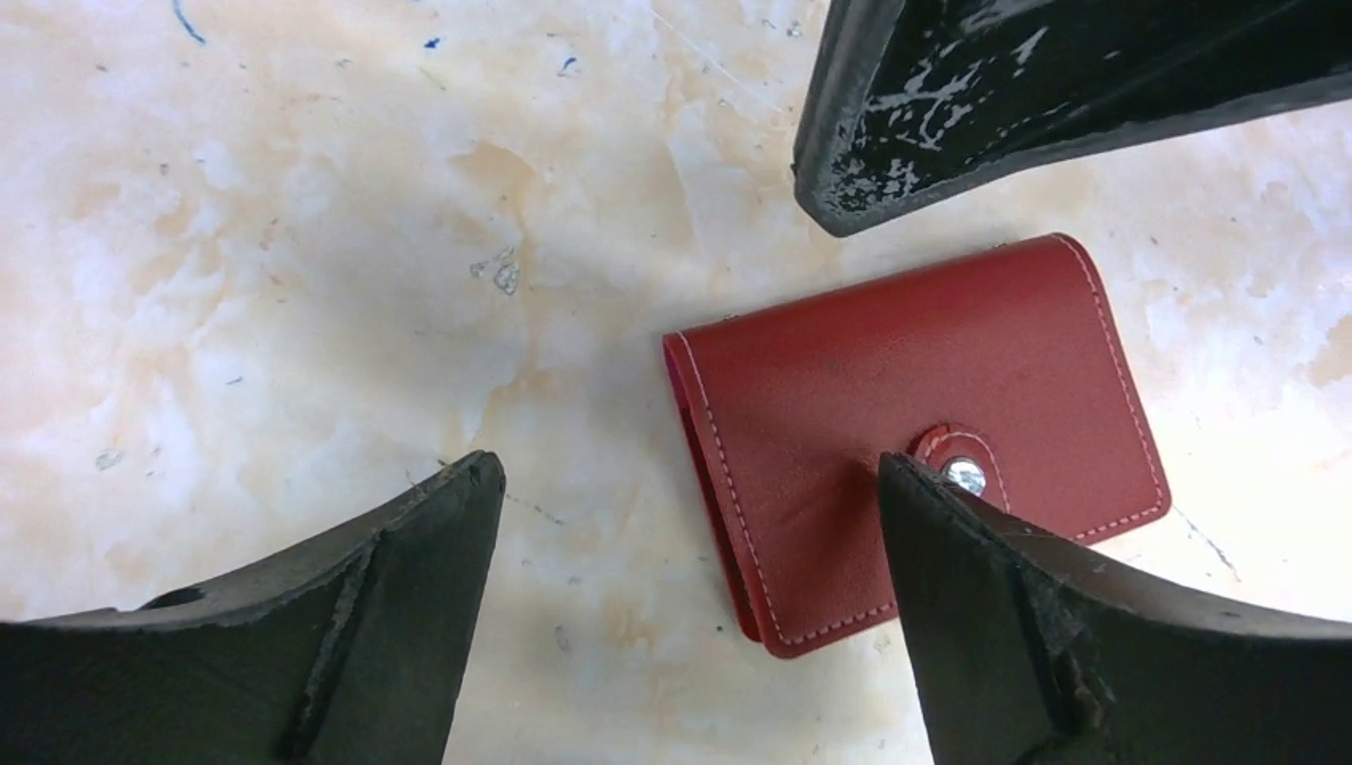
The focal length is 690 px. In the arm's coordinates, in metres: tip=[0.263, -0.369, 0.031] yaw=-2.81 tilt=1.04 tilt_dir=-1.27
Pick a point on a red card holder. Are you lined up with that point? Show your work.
Red card holder: pixel (951, 362)
Spot straight below the gripper: (683, 474)
Gap right in the image: about 0.061 m
Gap up in the image: about 0.026 m
Image right, in the arm's axes = (cos(yaw), sin(yaw)) = (cos(-2.81), sin(-2.81)) = (-0.946, -0.326)
Image up, in the arm's axes = (-sin(yaw), cos(yaw)) = (0.326, -0.946)
Move = gap right * image right + gap up * image up = 0.061 * (-0.946, -0.326) + 0.026 * (0.326, -0.946) = (-0.049, -0.044) m
New position = tip + move = (0.263, -0.369) + (-0.049, -0.044) = (0.214, -0.413) m
Distance to move = sqrt((-0.049)^2 + (-0.044)^2) = 0.066 m
Lined up (within 0.02 m)? 0.066 >= 0.02, so no
